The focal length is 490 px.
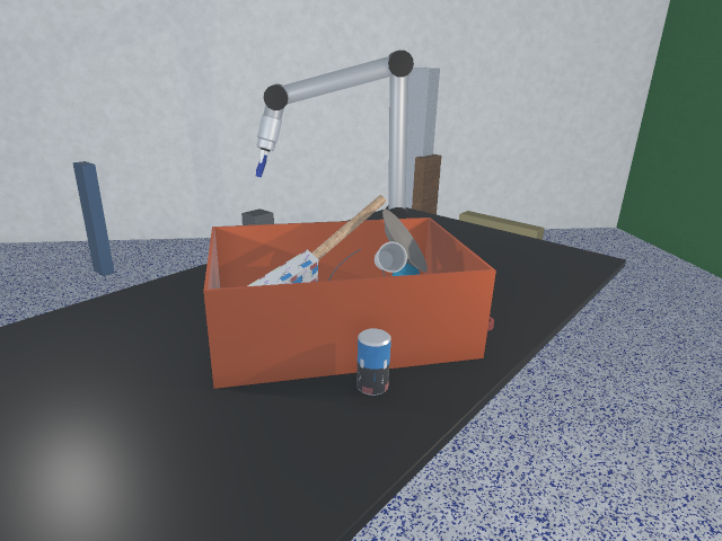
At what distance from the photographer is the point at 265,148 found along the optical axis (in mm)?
1689

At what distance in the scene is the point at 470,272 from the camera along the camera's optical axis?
104.7 cm

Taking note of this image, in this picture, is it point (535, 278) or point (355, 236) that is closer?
point (355, 236)

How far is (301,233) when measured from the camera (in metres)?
1.341

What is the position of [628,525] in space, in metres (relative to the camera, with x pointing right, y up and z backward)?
(0.840, -0.801, -1.552)

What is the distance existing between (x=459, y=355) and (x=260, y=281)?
0.478 m

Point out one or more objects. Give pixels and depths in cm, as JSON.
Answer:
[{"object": "plate", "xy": [404, 239], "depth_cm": 133.6}, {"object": "can", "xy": [373, 361], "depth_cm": 96.8}, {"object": "cup", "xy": [390, 257], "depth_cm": 122.8}]

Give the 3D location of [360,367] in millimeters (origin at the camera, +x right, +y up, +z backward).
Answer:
(-1, -195, -990)

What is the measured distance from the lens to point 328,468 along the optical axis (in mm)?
821

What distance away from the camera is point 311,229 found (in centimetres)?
134.2

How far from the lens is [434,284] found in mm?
1038

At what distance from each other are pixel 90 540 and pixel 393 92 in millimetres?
1451

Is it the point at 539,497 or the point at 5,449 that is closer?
the point at 5,449

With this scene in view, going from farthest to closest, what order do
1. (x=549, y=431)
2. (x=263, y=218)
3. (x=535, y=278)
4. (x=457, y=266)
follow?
(x=263, y=218)
(x=549, y=431)
(x=535, y=278)
(x=457, y=266)

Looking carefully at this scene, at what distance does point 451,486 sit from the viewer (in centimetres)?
167.9

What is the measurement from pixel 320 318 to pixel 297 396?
163 mm

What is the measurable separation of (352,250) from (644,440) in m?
1.428

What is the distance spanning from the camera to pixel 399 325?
1.056 metres
